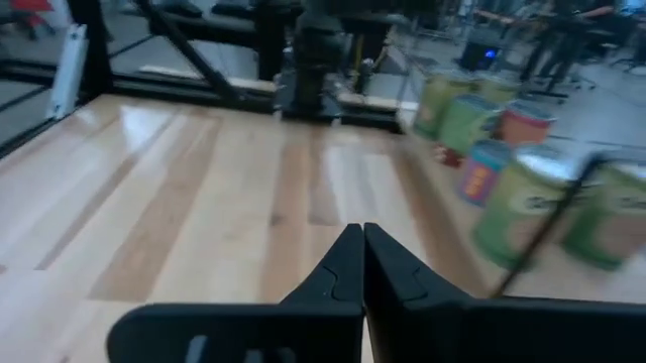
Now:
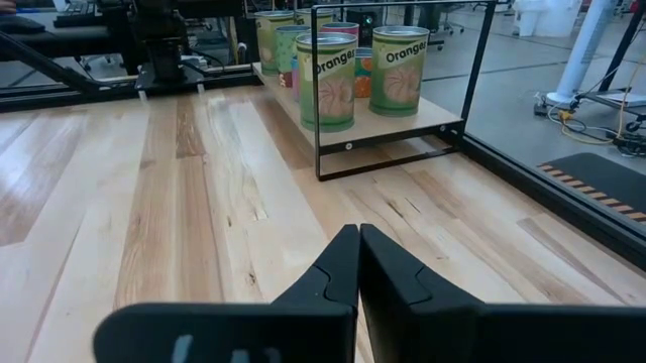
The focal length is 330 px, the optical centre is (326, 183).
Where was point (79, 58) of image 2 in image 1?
[216, 45]
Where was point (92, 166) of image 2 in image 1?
[221, 204]
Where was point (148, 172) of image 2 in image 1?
[279, 235]
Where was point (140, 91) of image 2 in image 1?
[277, 111]
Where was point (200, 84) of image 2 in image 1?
[337, 118]
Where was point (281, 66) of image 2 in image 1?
[445, 137]
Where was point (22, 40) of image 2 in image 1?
[177, 21]
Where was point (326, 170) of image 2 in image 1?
hidden
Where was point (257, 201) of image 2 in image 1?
hidden
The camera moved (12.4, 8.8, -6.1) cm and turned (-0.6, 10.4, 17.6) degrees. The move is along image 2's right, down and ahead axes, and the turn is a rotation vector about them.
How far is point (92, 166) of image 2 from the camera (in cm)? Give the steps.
Match in image 1: (221, 204)
Lens distortion: small
With the camera's turn undone = (221, 204) rotated by (0.6, -10.4, -17.6) degrees = (163, 245)
Disparity in y = 245 - 166 = 79 px
Pixels from centre = 245 - 183 = 62 px
Depth = (focal length × move down - pixels from centre × move ahead) / disparity = (330 × 8.8 - 62 × (-6.1)) / 79 = (2904 - (-378.2)) / 79 = 3282.2 / 79 = 41.5 cm
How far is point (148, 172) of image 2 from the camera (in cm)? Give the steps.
Match in image 1: (279, 235)
Lens distortion: small
With the camera's turn undone = (279, 235) rotated by (0.6, -10.4, -17.6) degrees = (235, 255)
Disparity in x = 235 - 148 = 87 px
Pixels from centre = 235 - 326 = -91 px
Depth = (focal length × move right - pixels from centre × move ahead) / disparity = (330 × 12.4 - (-91) × (-6.1)) / 87 = (4092 - 555.1) / 87 = 3536.9 / 87 = 40.7 cm
